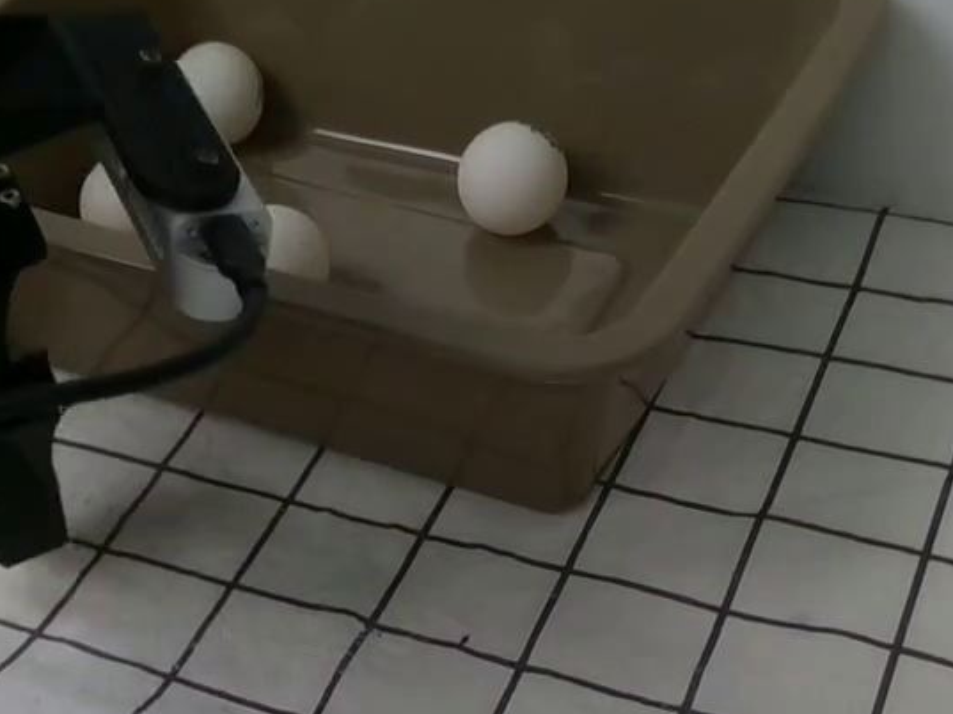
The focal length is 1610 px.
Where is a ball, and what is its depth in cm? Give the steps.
Location: (515, 164)
Endpoints: (512, 123), (512, 235)
Apparent size = 235 - 123 = 112 px
Actual size: about 4.0 cm
Depth = focal length * actual size / apparent size = 1610 * 4.0 / 112 = 57.5 cm
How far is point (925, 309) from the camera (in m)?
0.56
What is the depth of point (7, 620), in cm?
51.5
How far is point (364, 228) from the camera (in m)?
0.64
